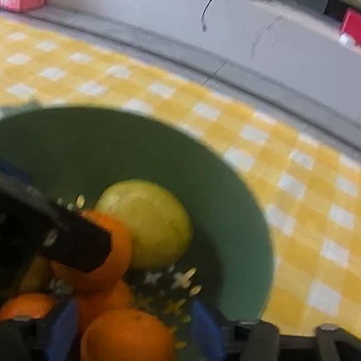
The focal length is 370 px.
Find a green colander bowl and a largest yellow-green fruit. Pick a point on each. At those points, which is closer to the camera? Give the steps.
Green colander bowl: pixel (122, 141), depth ≈ 25.3 cm
Largest yellow-green fruit: pixel (149, 225), depth ≈ 21.8 cm
Depths: 21.8 < 25.3
Answer: largest yellow-green fruit
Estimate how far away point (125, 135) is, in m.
0.251
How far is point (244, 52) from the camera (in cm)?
142.9
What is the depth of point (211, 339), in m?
0.106
